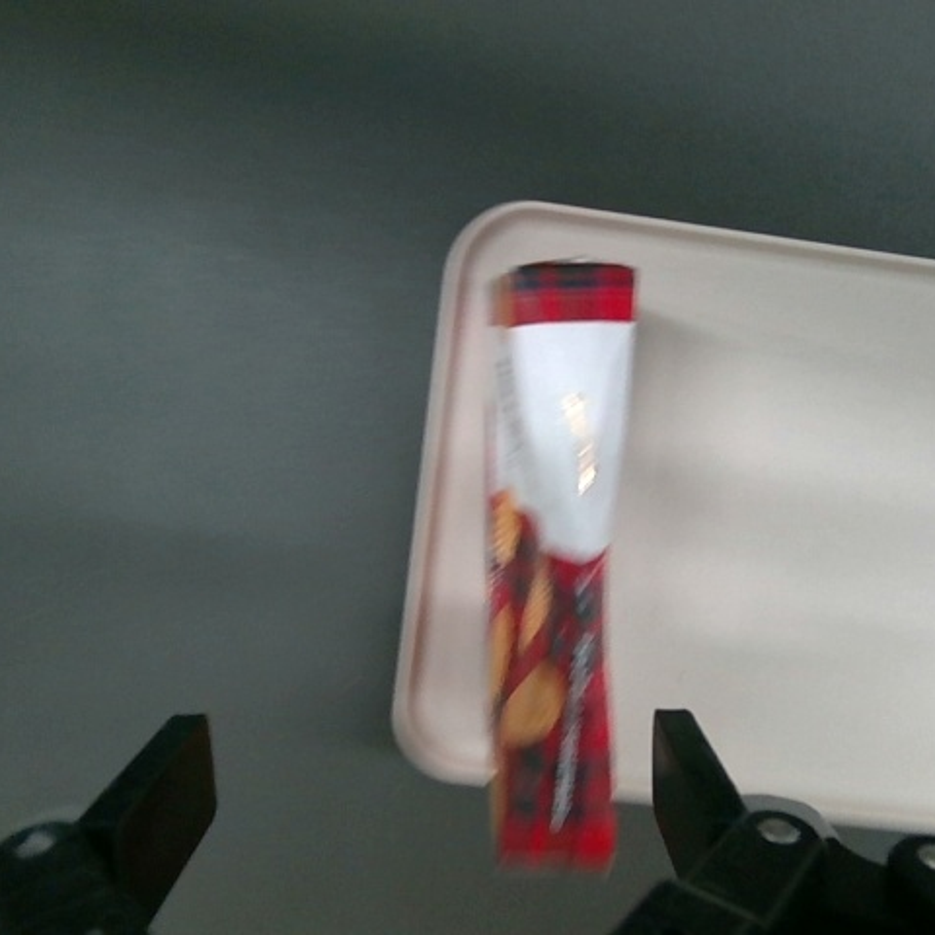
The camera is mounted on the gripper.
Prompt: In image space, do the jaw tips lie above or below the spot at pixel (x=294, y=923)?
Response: above

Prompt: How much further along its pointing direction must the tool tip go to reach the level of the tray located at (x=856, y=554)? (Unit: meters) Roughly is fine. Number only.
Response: 0.19

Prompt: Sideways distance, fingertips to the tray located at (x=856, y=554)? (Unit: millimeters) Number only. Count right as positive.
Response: 187

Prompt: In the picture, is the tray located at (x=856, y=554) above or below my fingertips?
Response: above

